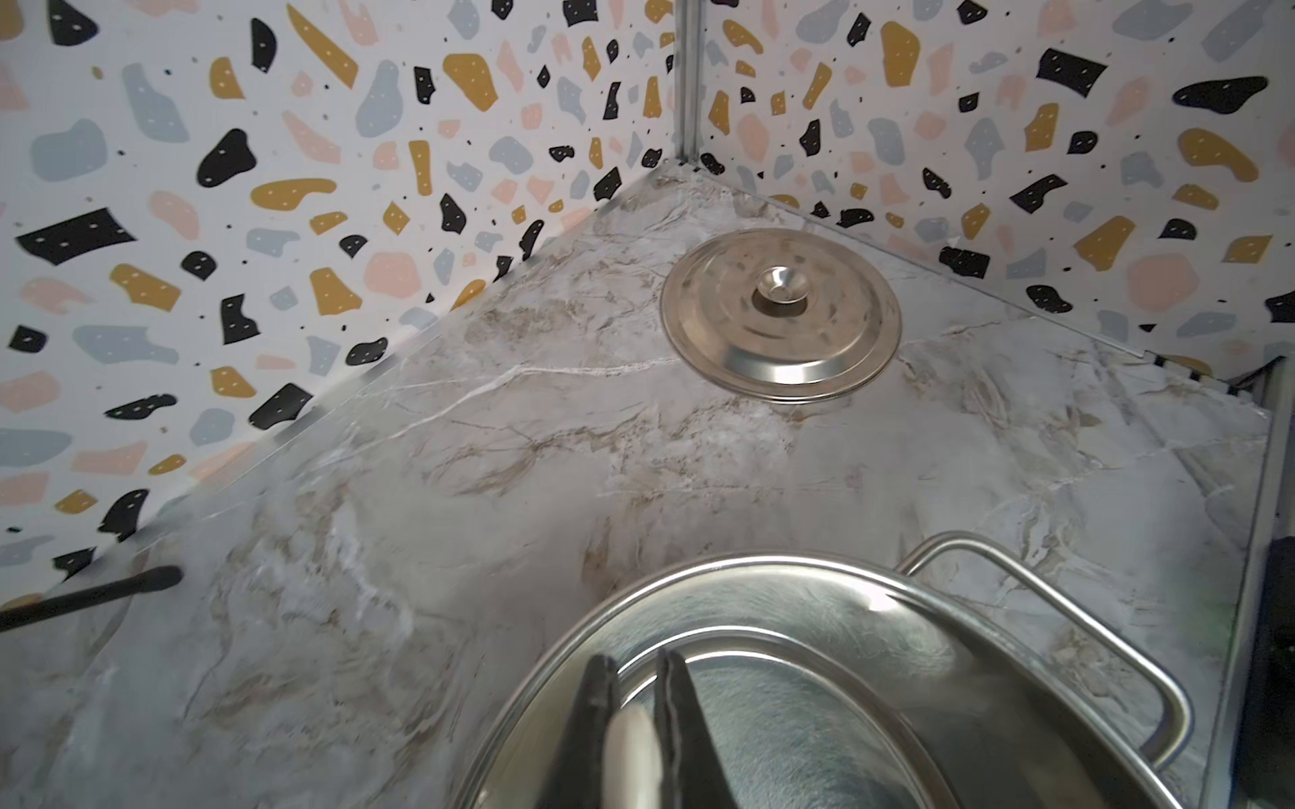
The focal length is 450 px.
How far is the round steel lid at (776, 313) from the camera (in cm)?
48.4
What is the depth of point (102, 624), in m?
0.365
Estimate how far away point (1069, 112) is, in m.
0.437
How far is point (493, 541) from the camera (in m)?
0.384
